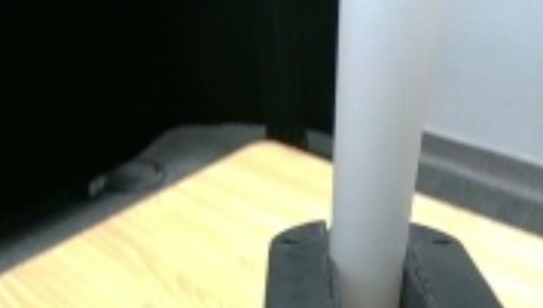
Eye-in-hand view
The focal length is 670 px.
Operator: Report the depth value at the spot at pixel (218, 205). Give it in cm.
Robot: I'd say 69.0 centimeters.
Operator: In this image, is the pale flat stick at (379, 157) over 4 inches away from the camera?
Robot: no
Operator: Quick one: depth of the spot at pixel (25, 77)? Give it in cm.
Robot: Close to 161.8 centimeters.
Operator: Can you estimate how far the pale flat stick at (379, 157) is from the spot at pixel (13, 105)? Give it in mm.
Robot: Best guess: 1664 millimeters.
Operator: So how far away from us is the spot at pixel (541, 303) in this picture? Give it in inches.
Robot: Around 19.5 inches.
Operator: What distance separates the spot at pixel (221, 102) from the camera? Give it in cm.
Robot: Somewhere near 199.9 centimeters.
